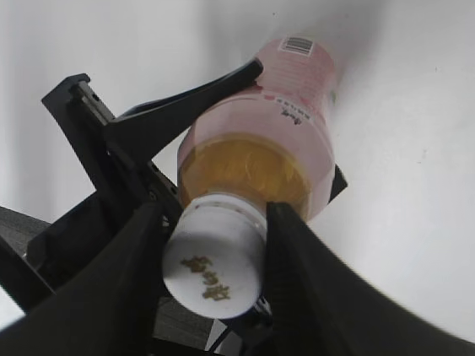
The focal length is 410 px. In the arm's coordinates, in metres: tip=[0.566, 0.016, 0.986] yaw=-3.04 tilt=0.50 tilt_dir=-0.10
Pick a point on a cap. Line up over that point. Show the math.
Cap: at (212, 262)
Going straight down, the gripper lands at: (216, 232)
Error right in the picture ≈ 0.005 m
Error up in the picture ≈ -0.002 m
Picture right, in the arm's axes = (cos(yaw), sin(yaw)) = (cos(-3.04), sin(-3.04)) = (-0.995, -0.101)
Picture up, in the arm's axes = (-sin(yaw), cos(yaw)) = (0.101, -0.995)
Move = error right * picture right + error up * picture up = 0.005 * (-0.995, -0.101) + (-0.002) * (0.101, -0.995) = (-0.005, 0.001) m
Target = tip + move = (0.566, 0.016) + (-0.005, 0.001) = (0.561, 0.017) m
Length of the move = sqrt((-0.005)^2 + 0.001^2) = 0.005 m
Lined up before the move (within 0.02 m)? 0.005 < 0.02, so yes
